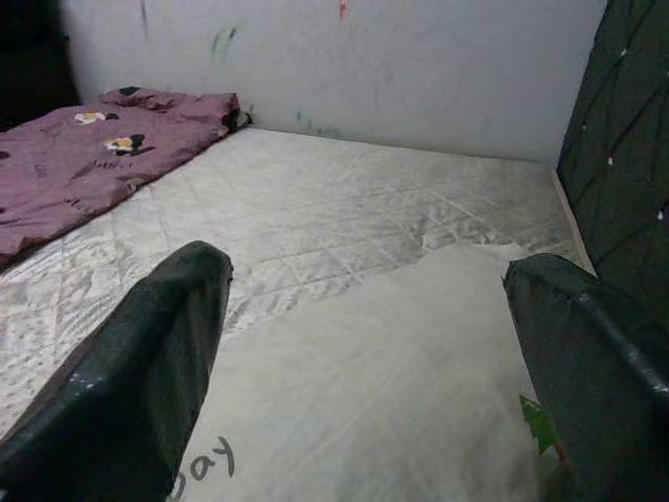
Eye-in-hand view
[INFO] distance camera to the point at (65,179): 107 cm
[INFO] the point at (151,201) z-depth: 102 cm
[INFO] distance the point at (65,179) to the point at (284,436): 103 cm
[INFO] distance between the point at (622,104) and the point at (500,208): 32 cm
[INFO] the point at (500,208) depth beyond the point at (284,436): 70 cm
